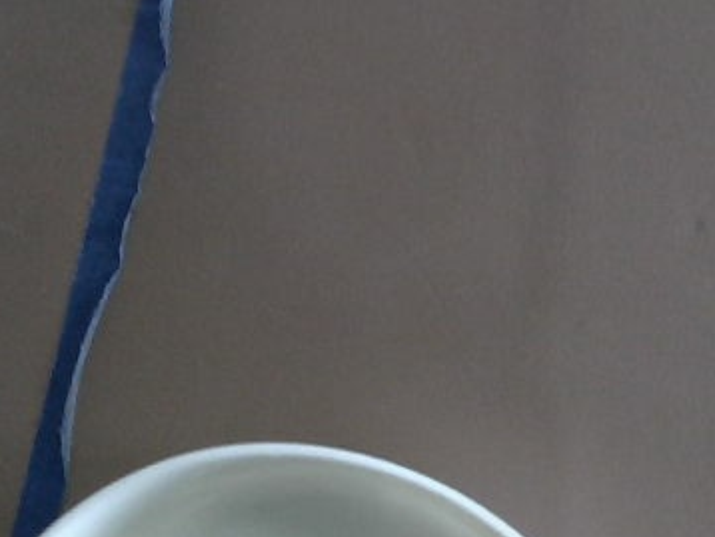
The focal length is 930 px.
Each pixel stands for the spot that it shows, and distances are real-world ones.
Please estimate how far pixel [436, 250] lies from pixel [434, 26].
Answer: 48 millimeters
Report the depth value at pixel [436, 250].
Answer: 197 millimeters
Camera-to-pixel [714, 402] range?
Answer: 190 millimeters
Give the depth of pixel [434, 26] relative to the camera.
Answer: 199 millimeters
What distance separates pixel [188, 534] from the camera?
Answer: 181 millimeters
